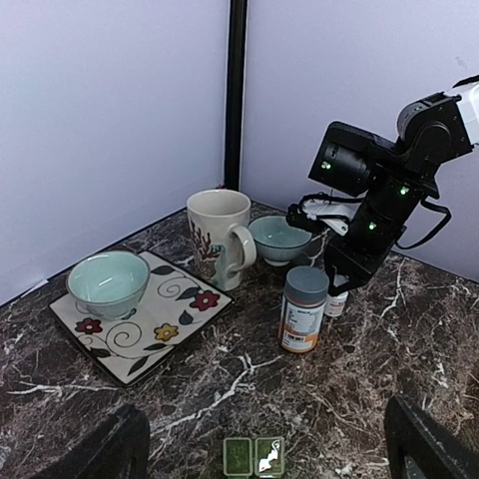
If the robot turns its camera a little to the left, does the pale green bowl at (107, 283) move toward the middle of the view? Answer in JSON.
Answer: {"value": "yes"}
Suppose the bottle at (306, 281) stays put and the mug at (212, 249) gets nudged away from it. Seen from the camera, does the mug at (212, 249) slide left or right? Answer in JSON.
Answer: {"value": "left"}
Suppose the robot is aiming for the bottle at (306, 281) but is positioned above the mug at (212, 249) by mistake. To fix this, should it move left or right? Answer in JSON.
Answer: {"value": "right"}
